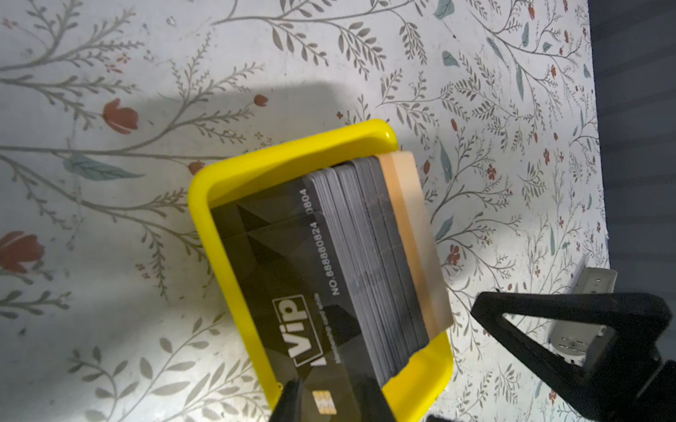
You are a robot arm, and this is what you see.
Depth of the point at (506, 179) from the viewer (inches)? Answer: Its depth is about 11.5 inches.
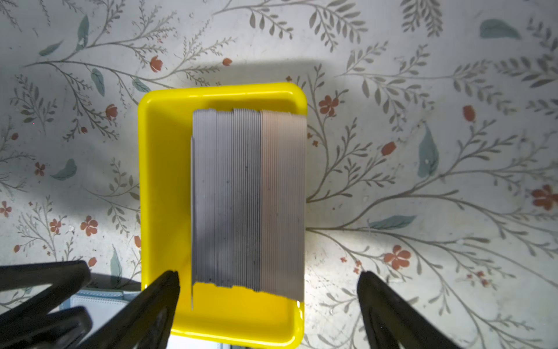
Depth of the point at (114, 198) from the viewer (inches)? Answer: Its depth is about 6.5 inches.
